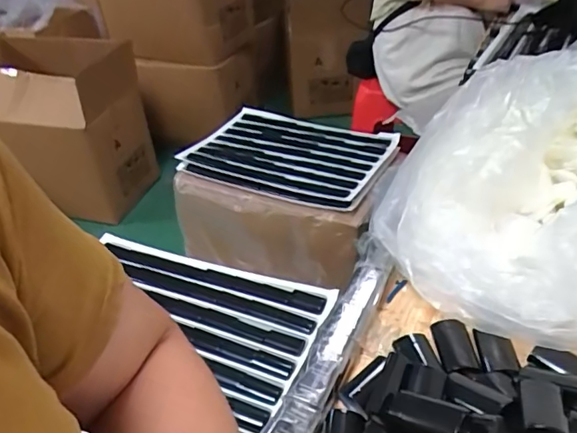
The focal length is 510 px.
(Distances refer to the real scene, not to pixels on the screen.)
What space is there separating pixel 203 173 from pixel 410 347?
963mm

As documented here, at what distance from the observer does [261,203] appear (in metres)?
1.27

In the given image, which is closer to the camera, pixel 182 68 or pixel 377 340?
pixel 377 340

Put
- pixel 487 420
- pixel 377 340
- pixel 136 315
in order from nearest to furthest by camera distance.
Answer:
1. pixel 136 315
2. pixel 487 420
3. pixel 377 340

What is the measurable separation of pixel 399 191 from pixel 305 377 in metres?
0.24

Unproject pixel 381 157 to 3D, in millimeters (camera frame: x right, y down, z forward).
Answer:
(240, -152, 1336)

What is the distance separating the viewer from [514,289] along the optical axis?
0.45m

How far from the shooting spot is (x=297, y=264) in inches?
51.59

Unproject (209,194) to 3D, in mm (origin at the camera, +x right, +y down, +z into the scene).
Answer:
(-207, -57, 1336)

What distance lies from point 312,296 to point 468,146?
385 millimetres

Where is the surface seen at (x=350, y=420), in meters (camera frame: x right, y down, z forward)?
(0.053, 0.174, 0.436)

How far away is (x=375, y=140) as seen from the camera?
55.65 inches

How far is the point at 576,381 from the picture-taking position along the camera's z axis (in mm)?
426

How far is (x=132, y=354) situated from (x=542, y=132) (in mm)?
517

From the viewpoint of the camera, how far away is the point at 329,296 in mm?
878

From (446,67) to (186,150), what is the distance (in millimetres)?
726

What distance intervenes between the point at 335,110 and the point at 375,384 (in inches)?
96.49

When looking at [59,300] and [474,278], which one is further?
[474,278]

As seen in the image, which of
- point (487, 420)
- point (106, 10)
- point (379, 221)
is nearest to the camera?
point (487, 420)

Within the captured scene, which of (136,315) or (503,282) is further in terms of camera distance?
(503,282)

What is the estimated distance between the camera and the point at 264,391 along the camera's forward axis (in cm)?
73.6

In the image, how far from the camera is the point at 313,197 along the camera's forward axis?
4.023ft

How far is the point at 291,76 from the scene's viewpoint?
9.463 ft
